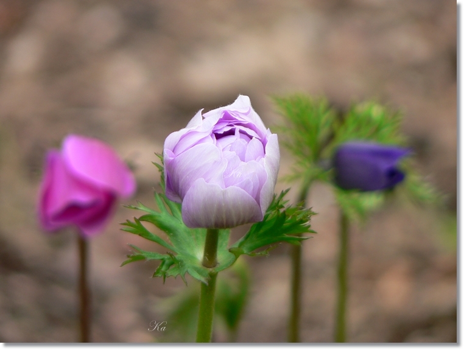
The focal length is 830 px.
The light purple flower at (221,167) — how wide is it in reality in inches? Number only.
1.6
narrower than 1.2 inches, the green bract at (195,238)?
no
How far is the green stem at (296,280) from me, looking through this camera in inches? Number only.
14.0
